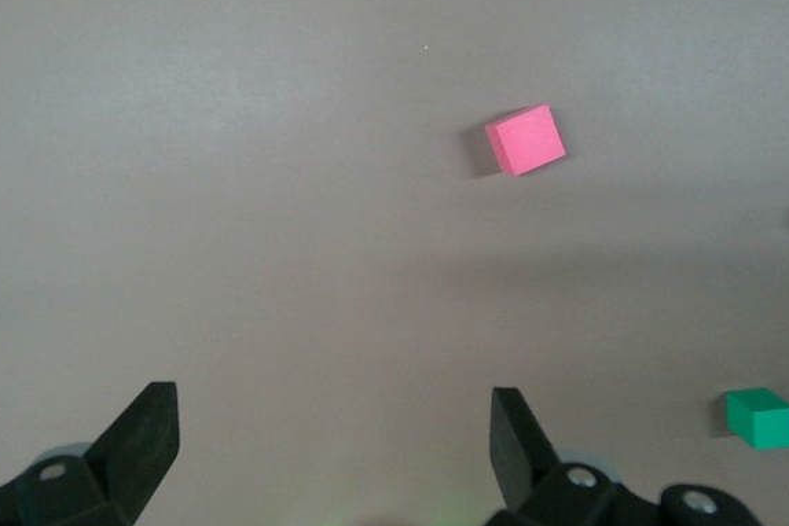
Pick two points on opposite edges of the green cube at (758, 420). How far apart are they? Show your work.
True span ≈ 7.3 cm
Edges: (756, 387), (761, 449)
Span in pixels = sqrt((761 - 756)^2 + (449 - 387)^2) = 62 px
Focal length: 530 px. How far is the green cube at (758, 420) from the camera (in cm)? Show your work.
Distance from the camera = focal length * true span / span in pixels = 530 * 7.3 / 62 = 62.4 cm
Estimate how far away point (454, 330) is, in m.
0.669
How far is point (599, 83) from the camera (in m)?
0.617
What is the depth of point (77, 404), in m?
0.698
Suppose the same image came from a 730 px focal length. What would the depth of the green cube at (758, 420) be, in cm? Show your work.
Distance from the camera = focal length * true span / span in pixels = 730 * 7.3 / 62 = 86.0 cm
